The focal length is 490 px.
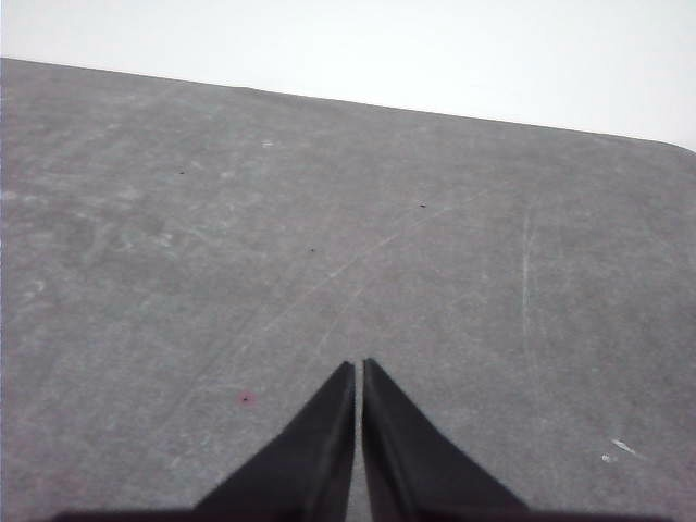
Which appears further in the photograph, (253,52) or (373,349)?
(253,52)

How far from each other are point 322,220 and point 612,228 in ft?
0.869

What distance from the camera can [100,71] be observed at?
696 millimetres

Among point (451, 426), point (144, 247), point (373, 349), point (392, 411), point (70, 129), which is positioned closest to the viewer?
point (392, 411)

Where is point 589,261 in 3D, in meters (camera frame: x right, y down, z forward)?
(0.187, 0.002, 0.398)

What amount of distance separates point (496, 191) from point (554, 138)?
21.5cm

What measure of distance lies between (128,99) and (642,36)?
0.636 meters

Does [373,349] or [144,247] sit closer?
[373,349]

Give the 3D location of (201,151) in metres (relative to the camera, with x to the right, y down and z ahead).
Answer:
(-0.158, -0.109, 0.500)

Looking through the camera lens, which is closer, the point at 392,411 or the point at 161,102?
the point at 392,411

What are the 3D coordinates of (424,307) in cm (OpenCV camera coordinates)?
(4.5, 3.2, 32.8)

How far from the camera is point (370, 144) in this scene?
566mm

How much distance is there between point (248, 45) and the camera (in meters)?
0.663

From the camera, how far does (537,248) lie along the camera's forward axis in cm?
40.7

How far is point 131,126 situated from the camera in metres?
0.537

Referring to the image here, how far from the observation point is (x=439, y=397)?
26.5 cm

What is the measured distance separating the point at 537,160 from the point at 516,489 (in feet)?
1.434

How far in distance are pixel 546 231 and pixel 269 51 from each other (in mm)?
446

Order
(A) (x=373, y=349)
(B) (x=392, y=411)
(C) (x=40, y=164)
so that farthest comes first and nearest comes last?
(C) (x=40, y=164)
(A) (x=373, y=349)
(B) (x=392, y=411)

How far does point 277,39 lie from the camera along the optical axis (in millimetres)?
654

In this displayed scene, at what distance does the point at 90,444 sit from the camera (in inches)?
8.74

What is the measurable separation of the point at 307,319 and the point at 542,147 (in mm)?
445

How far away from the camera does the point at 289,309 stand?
31.2cm
